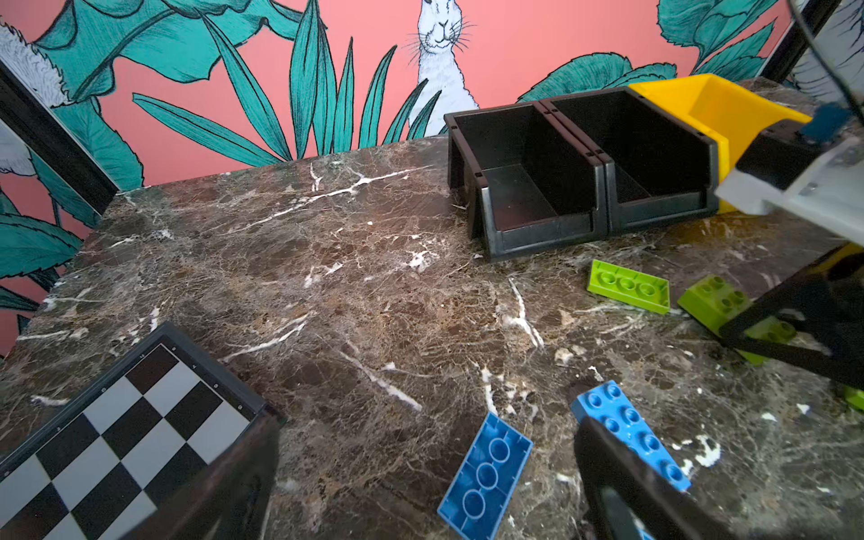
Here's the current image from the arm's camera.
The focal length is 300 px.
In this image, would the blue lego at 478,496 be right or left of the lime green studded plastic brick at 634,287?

Left

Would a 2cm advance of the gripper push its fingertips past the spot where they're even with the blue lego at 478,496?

No

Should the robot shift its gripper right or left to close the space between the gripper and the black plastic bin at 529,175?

Right

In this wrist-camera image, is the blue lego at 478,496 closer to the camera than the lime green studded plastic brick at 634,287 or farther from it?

Closer

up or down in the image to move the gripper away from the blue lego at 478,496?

Up

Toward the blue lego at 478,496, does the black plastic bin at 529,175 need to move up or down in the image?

Down

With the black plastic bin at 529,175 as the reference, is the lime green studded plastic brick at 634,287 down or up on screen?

Down

